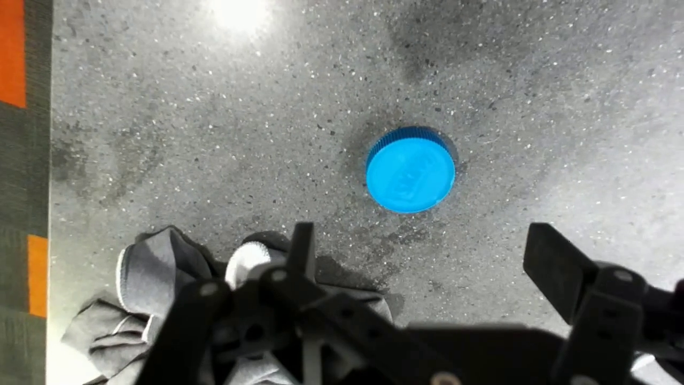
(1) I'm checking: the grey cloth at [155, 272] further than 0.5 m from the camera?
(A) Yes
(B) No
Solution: (B) No
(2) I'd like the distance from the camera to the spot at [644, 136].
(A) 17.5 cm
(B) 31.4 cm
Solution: (B) 31.4 cm
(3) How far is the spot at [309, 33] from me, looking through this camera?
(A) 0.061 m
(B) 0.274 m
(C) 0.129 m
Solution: (B) 0.274 m
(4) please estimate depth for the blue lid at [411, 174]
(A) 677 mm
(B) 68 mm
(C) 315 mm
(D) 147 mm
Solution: (C) 315 mm
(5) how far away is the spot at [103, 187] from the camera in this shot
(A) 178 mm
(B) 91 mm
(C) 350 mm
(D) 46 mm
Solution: (C) 350 mm
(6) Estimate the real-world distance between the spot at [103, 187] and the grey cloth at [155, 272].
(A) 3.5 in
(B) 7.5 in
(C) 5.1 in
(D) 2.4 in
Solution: (A) 3.5 in
